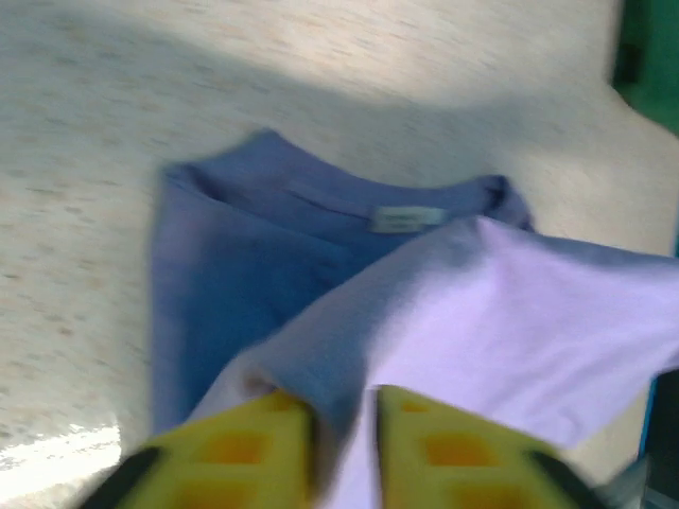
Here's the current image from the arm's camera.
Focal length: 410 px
The point at (68, 304) and the neck label at (405, 220): which of them is farther from the lens?
The neck label at (405, 220).
the depth at the point at (94, 25)?
About 14.6cm.
What distance is the point at (507, 20) from the camera at?
About 28.8cm.
Which is farther from the spot the photo was taken from, the point at (265, 92) or the point at (21, 437)?
The point at (265, 92).
Need the farther of the point at (352, 251) and the point at (77, 85) from the camera.
The point at (352, 251).
